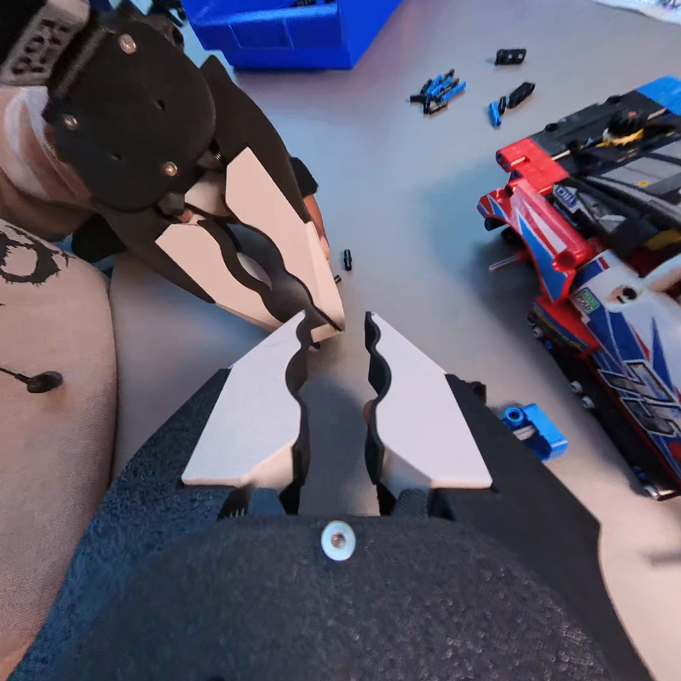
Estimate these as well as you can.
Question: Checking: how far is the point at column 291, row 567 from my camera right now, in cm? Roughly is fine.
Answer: It's roughly 5 cm from the lens.

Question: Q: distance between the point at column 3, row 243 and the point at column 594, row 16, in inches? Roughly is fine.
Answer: Around 20 in, point to point.

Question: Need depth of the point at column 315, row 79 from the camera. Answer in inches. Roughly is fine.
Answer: 12 in or so.

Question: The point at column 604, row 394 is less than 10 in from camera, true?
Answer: Yep

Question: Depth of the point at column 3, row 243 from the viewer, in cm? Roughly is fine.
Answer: 21 cm, roughly.

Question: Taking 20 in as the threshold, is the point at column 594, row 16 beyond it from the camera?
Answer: Nope

